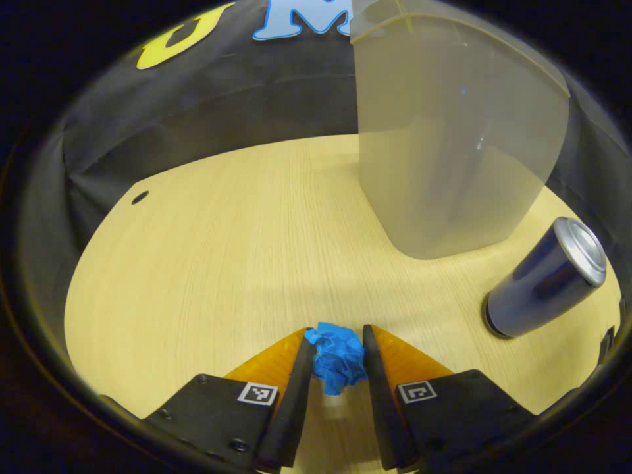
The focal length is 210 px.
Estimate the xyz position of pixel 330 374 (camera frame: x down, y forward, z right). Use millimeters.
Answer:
(96, 103, 6)

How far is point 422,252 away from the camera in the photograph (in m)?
0.179

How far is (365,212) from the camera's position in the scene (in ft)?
0.809

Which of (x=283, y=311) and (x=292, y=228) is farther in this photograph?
(x=292, y=228)

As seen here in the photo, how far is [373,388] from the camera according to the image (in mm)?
71

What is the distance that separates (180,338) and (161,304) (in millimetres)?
55

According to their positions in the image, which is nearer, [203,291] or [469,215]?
[469,215]

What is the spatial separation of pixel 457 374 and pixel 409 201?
0.139 metres

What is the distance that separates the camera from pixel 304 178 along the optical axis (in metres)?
0.318

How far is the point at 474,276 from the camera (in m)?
0.165

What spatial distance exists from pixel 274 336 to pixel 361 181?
0.237 meters

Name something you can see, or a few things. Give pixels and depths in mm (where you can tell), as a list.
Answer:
- dark blue pop can (544, 280)
- wooden table (211, 263): 212 mm
- blue crumpled paper (336, 359): 111 mm

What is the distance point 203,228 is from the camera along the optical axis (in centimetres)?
25.7

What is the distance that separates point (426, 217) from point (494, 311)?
0.112 metres

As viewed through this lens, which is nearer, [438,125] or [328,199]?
[438,125]

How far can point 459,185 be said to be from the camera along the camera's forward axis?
0.116m

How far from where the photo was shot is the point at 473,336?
0.406ft

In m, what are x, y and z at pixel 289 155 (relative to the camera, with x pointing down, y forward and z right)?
(-0.187, 0.394, -0.055)
